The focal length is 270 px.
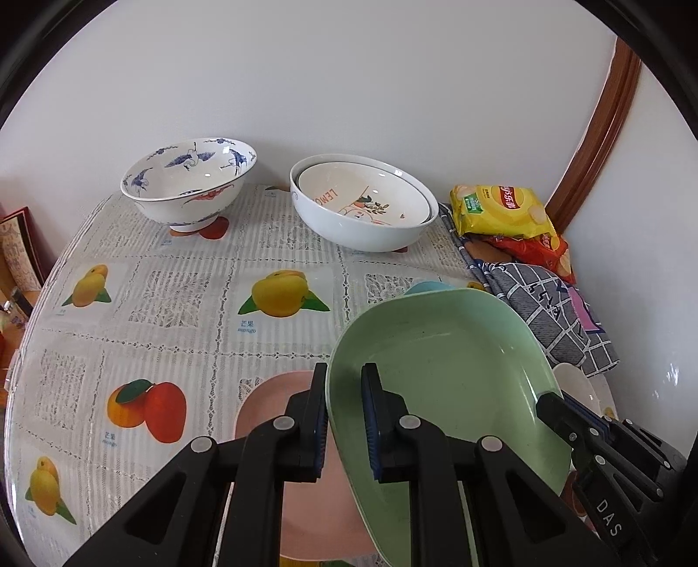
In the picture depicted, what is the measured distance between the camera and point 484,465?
5.7cm

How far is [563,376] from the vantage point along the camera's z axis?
218mm

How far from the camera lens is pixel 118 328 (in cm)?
19.7

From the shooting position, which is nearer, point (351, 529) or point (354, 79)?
point (351, 529)

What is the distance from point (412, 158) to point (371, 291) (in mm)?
281

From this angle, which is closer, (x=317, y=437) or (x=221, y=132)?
(x=317, y=437)

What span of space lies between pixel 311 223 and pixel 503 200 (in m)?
0.32

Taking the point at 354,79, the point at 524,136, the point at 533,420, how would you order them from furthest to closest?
the point at 524,136, the point at 354,79, the point at 533,420

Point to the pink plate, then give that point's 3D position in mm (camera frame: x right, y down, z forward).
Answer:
(271, 401), at (-55, 73, 185)

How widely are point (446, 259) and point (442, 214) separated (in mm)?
124

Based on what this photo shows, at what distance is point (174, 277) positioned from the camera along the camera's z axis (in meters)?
0.25

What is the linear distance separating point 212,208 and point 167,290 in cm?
10.4

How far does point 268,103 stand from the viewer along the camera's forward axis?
302mm

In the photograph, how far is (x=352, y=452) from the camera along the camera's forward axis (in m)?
0.10

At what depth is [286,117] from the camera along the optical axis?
0.33 meters

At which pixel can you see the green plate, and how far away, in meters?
[449,362], 0.150 meters

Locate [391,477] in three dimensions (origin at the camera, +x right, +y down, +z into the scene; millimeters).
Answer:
(14, 51, 66)

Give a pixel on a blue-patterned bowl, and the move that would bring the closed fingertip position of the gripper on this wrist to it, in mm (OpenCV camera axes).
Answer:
(190, 183), offset (-228, -212, 191)

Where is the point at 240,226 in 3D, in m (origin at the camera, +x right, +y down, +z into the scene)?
(-0.136, -0.101, 0.321)

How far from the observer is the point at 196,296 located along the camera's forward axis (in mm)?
243
